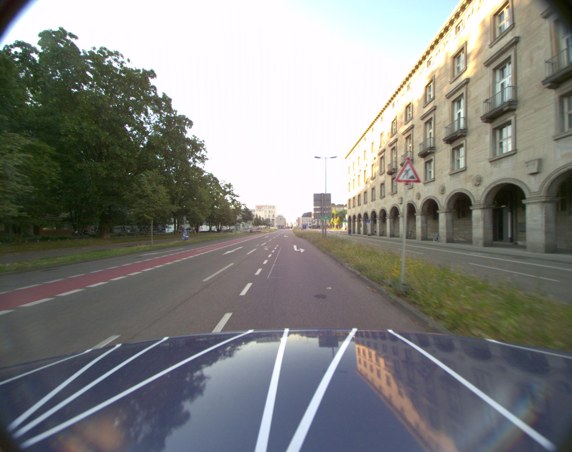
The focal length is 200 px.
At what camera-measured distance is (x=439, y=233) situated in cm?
2041

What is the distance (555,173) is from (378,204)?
895 inches

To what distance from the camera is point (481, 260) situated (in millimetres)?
10835

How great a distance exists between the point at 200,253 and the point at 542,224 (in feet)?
69.9

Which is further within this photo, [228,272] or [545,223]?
[545,223]

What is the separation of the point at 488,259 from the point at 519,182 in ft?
20.2

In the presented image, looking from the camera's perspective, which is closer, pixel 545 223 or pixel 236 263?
pixel 236 263

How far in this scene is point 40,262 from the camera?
10.6m

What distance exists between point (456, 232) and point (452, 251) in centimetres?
968

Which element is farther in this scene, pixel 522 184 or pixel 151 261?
pixel 522 184

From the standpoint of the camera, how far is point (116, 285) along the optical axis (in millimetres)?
6394

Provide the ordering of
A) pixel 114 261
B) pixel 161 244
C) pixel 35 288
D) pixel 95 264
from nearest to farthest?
pixel 35 288, pixel 95 264, pixel 114 261, pixel 161 244

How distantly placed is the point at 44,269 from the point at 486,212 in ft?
88.4

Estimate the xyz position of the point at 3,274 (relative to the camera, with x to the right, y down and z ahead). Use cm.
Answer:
(-1113, 179, 788)

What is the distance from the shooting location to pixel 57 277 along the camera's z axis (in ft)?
25.4

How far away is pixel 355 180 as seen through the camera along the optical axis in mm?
45744

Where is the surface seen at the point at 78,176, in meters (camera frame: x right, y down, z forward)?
(-19.71, -4.91, 18.94)

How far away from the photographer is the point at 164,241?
24406 mm

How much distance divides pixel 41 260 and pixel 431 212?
3575 centimetres

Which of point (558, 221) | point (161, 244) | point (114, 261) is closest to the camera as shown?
point (114, 261)

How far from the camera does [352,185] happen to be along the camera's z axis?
158ft

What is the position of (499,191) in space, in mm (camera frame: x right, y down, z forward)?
(15603, -2712, 14776)

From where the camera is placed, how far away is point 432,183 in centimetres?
2078
